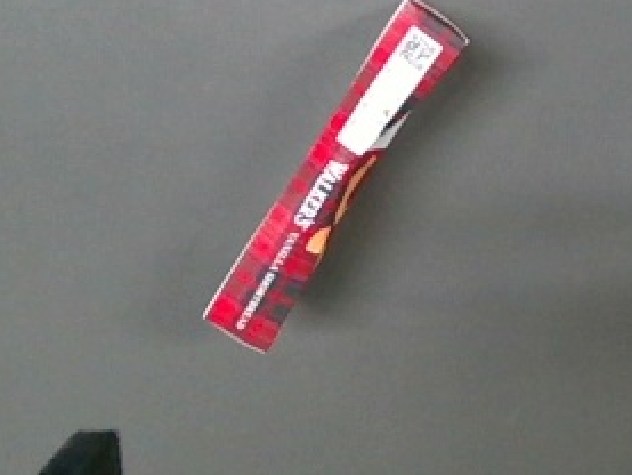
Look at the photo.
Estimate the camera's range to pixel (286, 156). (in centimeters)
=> About 58.3 centimeters.
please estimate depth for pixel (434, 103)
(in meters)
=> It's roughly 0.564 meters from the lens.
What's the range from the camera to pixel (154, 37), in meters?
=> I'd say 0.574 meters.
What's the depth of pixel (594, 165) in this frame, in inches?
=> 22.0 inches, roughly.
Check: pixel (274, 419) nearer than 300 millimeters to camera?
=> No
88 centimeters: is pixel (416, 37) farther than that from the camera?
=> No
